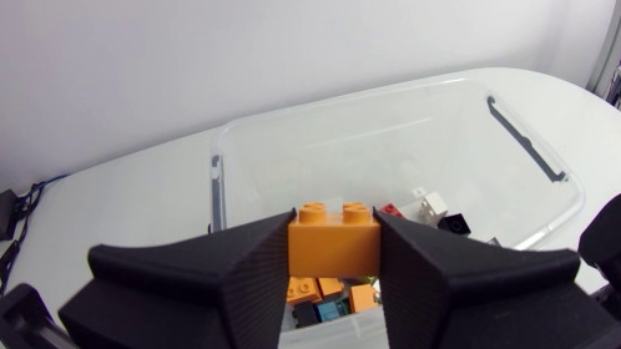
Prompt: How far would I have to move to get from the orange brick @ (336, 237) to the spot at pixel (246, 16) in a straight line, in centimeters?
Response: 43.2 centimeters

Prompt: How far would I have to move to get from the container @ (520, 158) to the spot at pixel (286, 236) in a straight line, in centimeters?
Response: 25.1 centimeters

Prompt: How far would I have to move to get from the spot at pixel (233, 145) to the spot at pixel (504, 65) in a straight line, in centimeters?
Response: 80.1 centimeters

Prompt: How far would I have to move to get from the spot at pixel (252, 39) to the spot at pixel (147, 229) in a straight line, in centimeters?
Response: 35.7 centimeters

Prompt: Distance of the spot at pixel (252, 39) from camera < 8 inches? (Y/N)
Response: N

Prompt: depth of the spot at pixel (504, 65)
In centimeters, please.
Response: 64.1 centimeters

